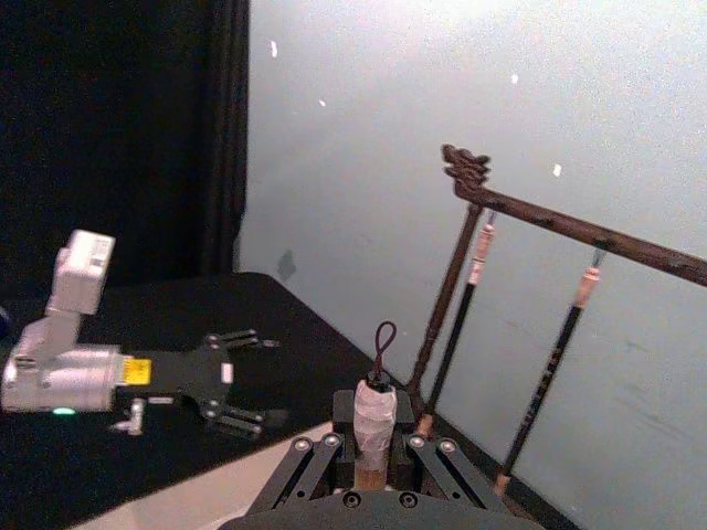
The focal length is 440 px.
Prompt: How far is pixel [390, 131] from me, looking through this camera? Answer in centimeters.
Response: About 63.3 centimeters from the camera.

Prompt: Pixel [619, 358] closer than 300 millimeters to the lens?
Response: no

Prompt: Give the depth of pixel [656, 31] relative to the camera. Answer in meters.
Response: Depth: 0.378 meters.

